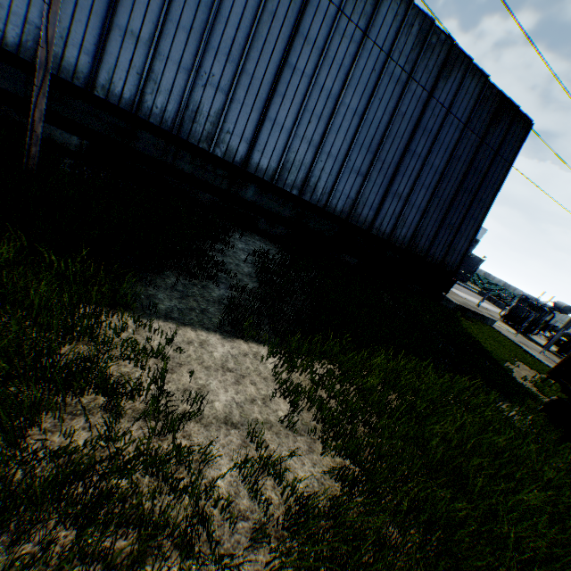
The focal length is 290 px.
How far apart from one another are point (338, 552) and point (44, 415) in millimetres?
3317

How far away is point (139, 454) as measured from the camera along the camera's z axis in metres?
2.76

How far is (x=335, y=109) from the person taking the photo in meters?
12.7

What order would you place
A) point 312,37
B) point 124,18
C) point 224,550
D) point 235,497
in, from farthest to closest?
point 312,37, point 124,18, point 235,497, point 224,550

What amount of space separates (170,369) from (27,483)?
1931 mm

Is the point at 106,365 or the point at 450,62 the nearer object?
the point at 106,365

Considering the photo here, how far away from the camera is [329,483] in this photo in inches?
144

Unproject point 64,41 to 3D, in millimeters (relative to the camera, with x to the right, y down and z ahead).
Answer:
(-7257, -8019, 9383)

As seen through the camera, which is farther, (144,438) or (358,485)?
(358,485)

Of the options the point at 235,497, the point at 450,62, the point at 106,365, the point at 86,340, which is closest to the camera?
the point at 235,497

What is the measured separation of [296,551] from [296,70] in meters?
14.7

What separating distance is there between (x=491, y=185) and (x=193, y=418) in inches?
806

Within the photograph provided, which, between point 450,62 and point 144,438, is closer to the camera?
point 144,438

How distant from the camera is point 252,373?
15.6 ft

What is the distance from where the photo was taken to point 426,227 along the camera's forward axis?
16.3 m

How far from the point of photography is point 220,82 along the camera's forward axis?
36.5 ft

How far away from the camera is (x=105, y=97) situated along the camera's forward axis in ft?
33.2

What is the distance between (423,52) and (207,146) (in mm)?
11044

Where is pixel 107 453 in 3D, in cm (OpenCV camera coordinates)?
(-174, 165, 279)

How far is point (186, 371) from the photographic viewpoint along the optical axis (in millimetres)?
4145

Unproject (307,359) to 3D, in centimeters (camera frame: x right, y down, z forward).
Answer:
(44, 147, 570)

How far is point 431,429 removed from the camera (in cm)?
515

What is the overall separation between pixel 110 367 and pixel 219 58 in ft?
40.1
